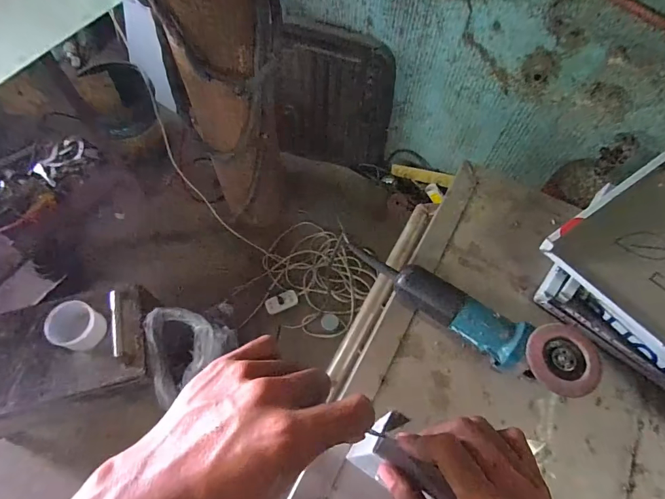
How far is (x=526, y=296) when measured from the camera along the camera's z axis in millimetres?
641

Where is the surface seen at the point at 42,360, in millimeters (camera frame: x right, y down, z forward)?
(-764, 292, 1026)

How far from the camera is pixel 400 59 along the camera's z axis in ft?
4.19

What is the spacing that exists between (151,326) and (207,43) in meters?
0.74

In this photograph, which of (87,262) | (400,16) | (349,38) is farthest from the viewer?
(87,262)

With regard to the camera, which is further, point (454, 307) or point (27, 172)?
point (27, 172)

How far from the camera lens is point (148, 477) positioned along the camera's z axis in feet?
0.68

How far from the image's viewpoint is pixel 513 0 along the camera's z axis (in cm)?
97.9

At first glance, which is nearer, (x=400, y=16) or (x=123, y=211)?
(x=400, y=16)

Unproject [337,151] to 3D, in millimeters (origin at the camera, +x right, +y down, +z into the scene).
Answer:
(21, -418, 1666)

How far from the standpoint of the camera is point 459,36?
1.11 m

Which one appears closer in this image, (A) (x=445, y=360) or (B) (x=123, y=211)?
(A) (x=445, y=360)

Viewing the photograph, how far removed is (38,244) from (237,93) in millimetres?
950

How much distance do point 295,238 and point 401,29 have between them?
0.81 meters

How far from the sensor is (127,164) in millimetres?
1502

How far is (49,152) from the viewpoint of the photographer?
1.43 m

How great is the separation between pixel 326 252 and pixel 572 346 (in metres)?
1.09

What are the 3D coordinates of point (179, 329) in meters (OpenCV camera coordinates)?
(-0.437, 0.228, 1.115)

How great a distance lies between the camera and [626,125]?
1.02 metres

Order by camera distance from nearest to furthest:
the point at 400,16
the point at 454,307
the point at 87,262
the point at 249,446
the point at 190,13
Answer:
the point at 249,446, the point at 454,307, the point at 190,13, the point at 400,16, the point at 87,262

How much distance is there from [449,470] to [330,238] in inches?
53.05

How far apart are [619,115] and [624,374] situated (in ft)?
2.46

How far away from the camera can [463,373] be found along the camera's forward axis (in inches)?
23.46
